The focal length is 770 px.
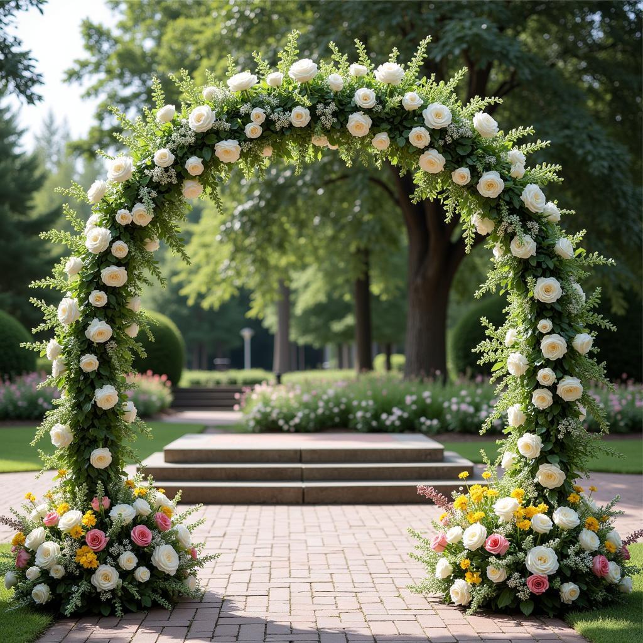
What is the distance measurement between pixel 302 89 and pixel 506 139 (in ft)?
4.99

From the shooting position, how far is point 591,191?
13.8 metres

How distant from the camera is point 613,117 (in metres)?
16.9

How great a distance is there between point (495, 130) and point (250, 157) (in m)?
1.79

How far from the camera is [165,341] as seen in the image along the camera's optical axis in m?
22.4

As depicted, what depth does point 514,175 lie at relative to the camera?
18.1ft

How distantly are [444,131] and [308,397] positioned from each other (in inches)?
349

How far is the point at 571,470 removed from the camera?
5484 mm

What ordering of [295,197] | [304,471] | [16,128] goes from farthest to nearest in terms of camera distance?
[16,128]
[295,197]
[304,471]

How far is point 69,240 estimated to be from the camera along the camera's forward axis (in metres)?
5.65

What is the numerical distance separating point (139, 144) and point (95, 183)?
43cm

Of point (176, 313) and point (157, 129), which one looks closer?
point (157, 129)

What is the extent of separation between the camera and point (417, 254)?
53.7 ft

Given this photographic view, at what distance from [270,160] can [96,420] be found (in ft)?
7.50

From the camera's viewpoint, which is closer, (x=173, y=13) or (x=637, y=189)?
(x=637, y=189)

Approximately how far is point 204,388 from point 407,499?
16.2 meters

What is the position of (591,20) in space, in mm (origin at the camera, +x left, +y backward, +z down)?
(-5606, -15914, -6245)

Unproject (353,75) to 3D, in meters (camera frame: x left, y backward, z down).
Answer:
(-0.23, -5.60, -1.80)

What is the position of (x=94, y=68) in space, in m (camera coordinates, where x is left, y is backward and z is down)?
(6.57, -22.20, -7.31)

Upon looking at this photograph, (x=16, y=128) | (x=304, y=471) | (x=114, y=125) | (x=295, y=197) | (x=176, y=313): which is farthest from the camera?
(x=176, y=313)

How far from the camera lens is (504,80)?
15.9 metres

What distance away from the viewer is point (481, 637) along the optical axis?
15.5 feet

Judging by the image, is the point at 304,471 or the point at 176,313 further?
the point at 176,313
